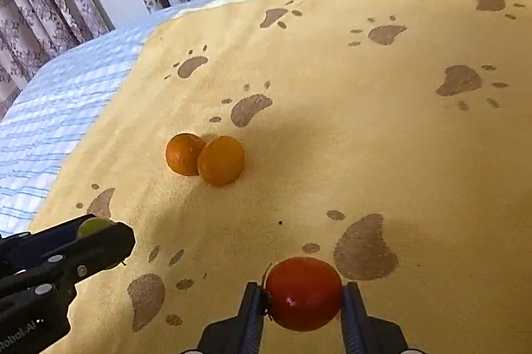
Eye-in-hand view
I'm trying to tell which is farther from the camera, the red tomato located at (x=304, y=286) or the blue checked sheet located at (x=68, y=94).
blue checked sheet
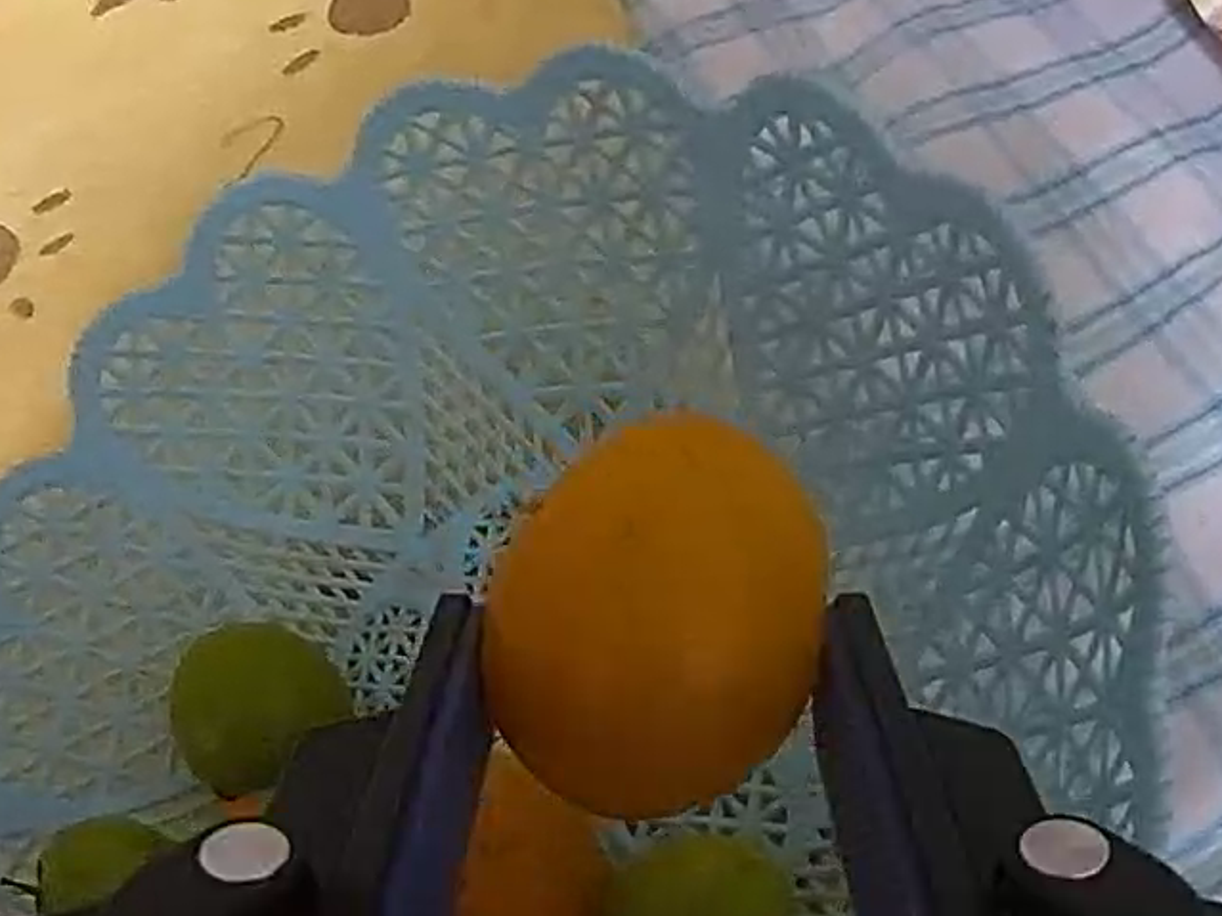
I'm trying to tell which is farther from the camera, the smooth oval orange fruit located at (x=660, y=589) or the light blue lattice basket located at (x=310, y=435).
light blue lattice basket
